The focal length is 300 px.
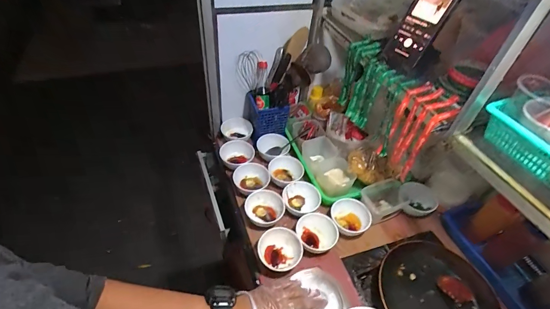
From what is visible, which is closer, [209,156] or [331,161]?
[331,161]

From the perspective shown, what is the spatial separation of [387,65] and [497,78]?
224 mm

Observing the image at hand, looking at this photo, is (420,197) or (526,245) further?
(420,197)

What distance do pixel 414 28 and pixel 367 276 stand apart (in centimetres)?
52.5

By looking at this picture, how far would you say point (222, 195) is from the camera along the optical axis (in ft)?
2.954

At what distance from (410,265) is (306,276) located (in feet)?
0.813

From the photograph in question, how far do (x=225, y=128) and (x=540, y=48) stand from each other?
2.407 ft

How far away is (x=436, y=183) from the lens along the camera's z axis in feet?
2.650

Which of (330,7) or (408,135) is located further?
(330,7)

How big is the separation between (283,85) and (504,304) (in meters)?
0.726

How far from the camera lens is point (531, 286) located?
0.624 m

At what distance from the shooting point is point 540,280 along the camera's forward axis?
614 millimetres

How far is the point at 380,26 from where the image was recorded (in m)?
0.648

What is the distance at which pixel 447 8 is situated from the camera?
20.05 inches

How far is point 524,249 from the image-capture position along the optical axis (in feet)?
2.102

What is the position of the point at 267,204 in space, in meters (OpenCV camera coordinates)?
(-0.018, 0.128, 0.756)

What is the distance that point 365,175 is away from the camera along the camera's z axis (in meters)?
0.760

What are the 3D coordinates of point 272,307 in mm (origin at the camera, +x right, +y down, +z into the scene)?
(-5, 266, 516)

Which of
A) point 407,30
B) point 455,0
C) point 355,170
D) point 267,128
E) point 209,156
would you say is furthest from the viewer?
point 209,156

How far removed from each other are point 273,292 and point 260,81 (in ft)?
1.803

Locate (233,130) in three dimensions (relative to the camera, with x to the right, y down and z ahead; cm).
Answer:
(-13.0, -7.7, 94.1)

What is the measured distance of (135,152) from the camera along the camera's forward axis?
1029 mm

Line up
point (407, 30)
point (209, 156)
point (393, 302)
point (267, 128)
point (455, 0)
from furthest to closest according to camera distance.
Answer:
point (209, 156)
point (267, 128)
point (393, 302)
point (407, 30)
point (455, 0)
